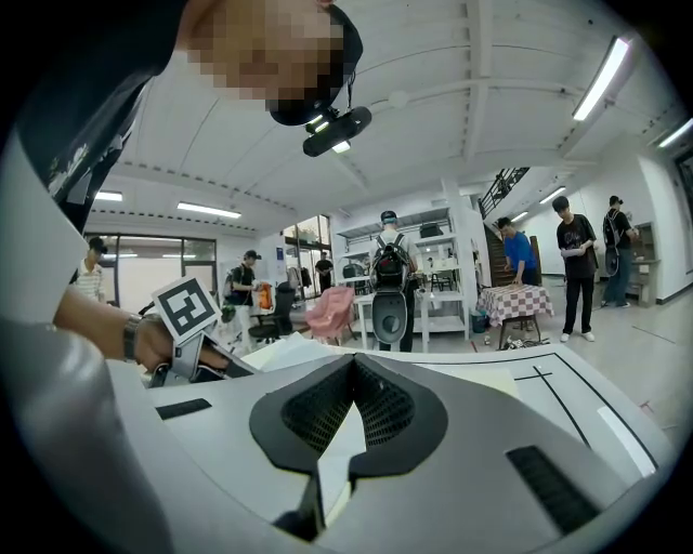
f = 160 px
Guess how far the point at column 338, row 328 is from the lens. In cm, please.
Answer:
227.8 centimeters.
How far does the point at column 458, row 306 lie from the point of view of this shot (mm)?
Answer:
2461 millimeters.
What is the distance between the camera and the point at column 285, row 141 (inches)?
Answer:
65.5 inches.
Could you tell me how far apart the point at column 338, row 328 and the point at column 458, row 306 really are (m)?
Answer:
2.005 meters.
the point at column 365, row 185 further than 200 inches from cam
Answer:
No.
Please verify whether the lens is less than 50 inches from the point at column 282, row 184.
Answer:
No.
